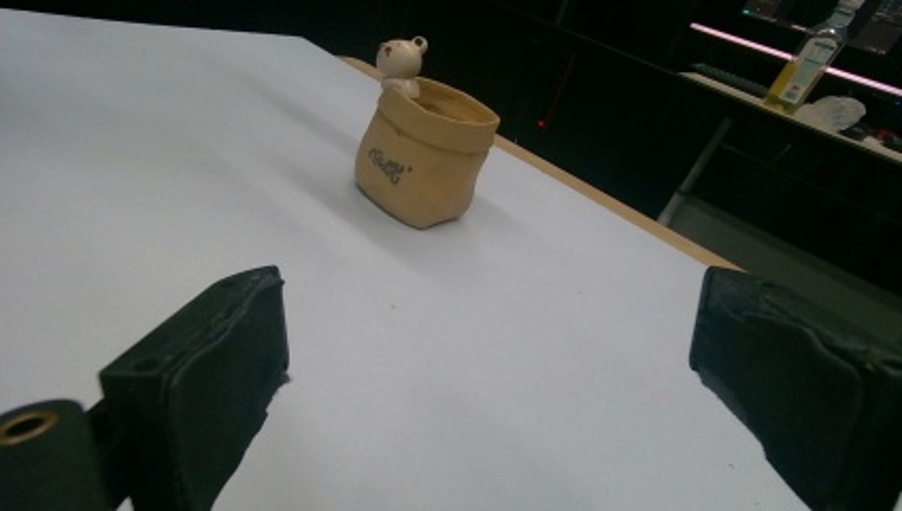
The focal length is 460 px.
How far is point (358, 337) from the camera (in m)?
0.213
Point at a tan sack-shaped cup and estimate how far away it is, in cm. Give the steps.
Position in the image: (426, 141)
Edge pixels: (368, 129), (476, 176)
Size in pixels = sqrt((476 - 368)**2 + (176 - 129)**2) = 118 px
Real size ~ 7.6 cm
Depth = focal length * real size / size in pixels = 460 * 7.6 / 118 = 29.6 cm
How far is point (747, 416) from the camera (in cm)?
7.7
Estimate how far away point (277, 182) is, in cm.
30.4
